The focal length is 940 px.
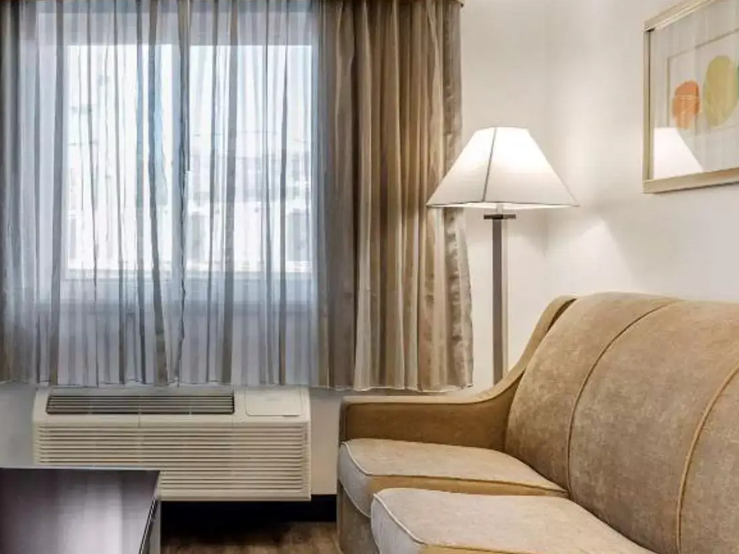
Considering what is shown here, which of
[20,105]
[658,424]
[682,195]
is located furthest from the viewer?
[20,105]

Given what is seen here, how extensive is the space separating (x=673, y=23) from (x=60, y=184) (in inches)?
85.9

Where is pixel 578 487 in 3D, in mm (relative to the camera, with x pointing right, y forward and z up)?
(538, 2726, -568)

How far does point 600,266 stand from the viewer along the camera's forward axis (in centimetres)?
362

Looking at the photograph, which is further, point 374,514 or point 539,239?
point 539,239

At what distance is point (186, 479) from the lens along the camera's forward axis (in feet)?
11.7

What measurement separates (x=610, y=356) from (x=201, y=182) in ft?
5.52

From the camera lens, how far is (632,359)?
2689mm

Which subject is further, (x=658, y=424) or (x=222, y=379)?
(x=222, y=379)

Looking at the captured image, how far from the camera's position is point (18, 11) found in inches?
140

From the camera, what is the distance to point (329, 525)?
3858 mm

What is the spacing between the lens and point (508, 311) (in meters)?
4.06

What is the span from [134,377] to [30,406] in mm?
470

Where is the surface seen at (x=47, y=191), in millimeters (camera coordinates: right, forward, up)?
(-1276, 3579, 342)

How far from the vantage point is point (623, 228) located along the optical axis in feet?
11.3

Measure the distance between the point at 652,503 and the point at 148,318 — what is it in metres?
2.03

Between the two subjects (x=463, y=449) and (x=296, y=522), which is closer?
(x=463, y=449)

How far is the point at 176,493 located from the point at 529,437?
1.33 m

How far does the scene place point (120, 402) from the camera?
361 cm

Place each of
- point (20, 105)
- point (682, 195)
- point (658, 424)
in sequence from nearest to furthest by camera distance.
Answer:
1. point (658, 424)
2. point (682, 195)
3. point (20, 105)

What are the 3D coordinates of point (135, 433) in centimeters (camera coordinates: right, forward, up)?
(-91, 355, -61)

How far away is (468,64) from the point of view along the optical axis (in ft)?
13.3

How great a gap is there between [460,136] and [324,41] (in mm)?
667
